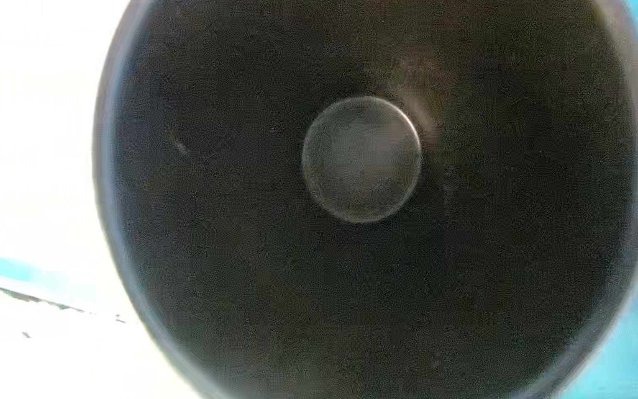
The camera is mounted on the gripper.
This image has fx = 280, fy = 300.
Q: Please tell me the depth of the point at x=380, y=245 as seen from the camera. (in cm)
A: 11.1 cm.
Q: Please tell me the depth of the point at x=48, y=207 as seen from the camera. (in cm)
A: 20.3 cm.
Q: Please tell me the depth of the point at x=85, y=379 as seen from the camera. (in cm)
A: 21.5 cm.
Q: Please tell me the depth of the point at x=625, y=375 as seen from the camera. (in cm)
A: 17.0 cm.
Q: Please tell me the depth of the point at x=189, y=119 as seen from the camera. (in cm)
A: 7.1 cm.
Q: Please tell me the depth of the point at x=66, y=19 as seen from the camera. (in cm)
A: 18.6 cm.
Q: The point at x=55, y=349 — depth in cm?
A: 21.6 cm.
